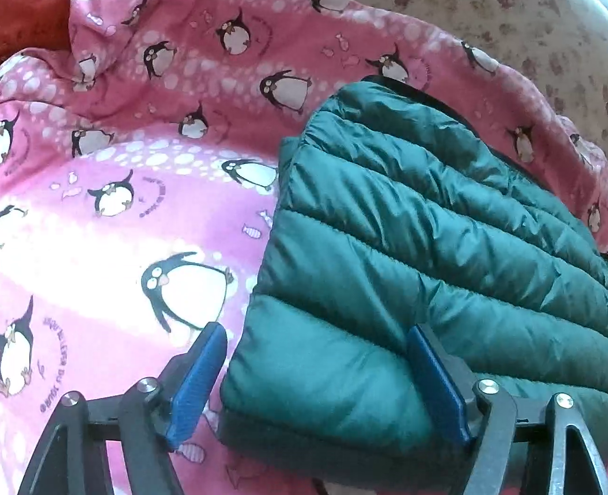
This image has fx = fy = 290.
Q: Is the folded teal puffer jacket @ (438, 250) further away from the camera than the pink penguin blanket @ (84, 241)?
A: No.
Q: Taking 9 centimeters as the threshold, is the point at (434, 166) beyond it from the camera?
A: Yes.
Q: Ranking the point at (380, 122) and the point at (448, 430) by distance from the camera, which comes out farther?
A: The point at (380, 122).
Q: For this image, determine the depth of the point at (378, 273).
A: 10.7 centimeters.
